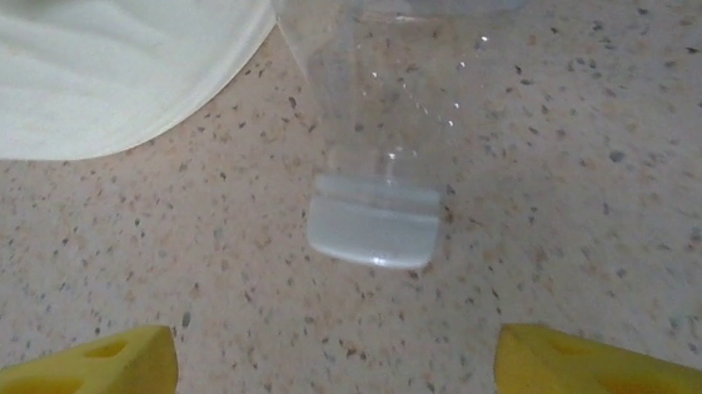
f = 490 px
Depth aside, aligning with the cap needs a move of 0.009 m right and 0.011 m up.
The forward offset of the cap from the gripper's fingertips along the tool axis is 0.024 m.
